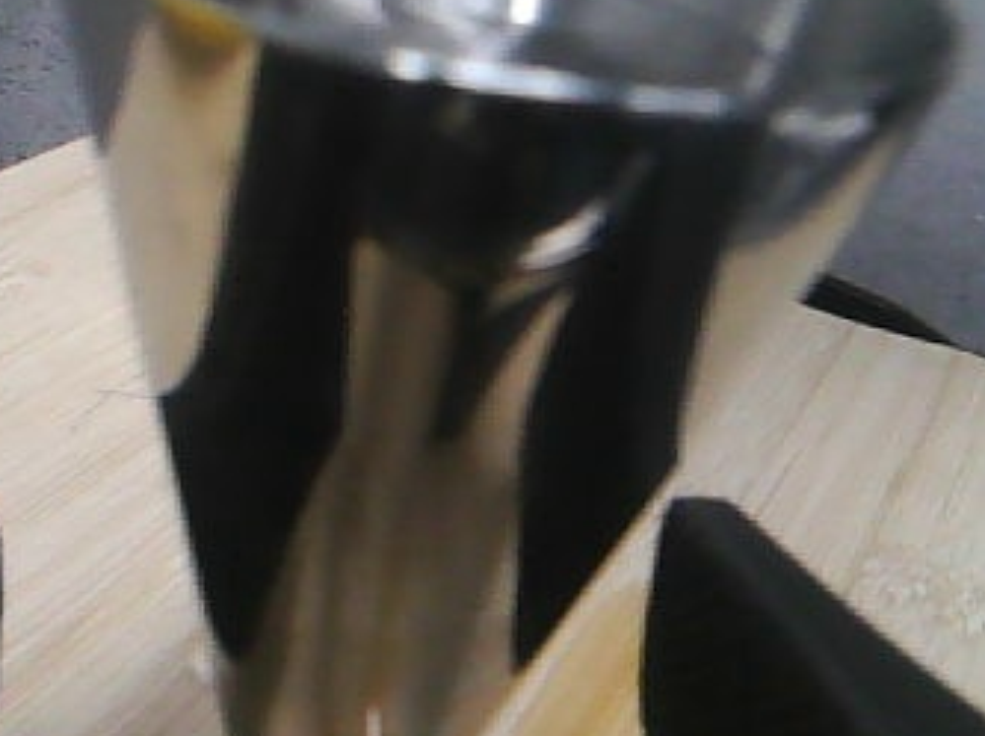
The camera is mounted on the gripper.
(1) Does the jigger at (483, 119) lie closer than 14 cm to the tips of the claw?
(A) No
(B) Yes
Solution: B
